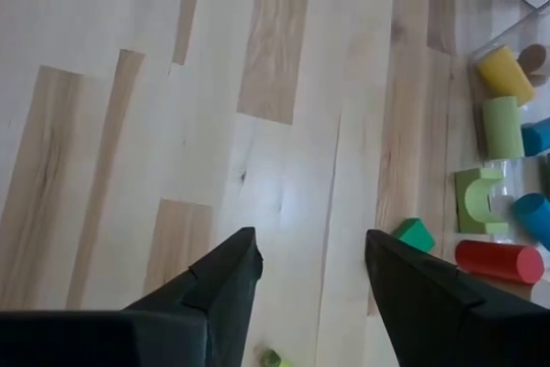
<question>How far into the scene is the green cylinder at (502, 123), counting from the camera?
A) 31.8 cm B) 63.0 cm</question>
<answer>A) 31.8 cm</answer>
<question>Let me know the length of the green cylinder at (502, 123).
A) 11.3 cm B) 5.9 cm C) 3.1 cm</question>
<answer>B) 5.9 cm</answer>
